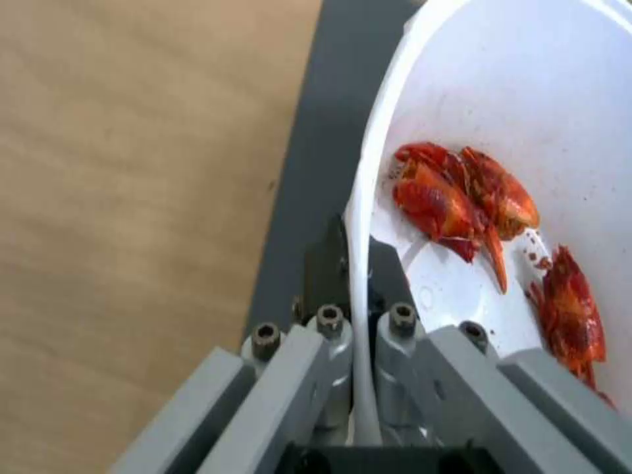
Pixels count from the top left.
Query: distance from camera to the spot at pixel 457,262? A rough figure will do.
Result: 21 cm
Query: distance from camera to the spot at pixel 513,92? A rough figure will do.
Result: 19 cm
Query: distance from camera to the shells at 461,198? A rough figure will do.
Result: 20 cm
Query: distance from camera to the bowl at 526,99? A rough figure will do.
Result: 19 cm
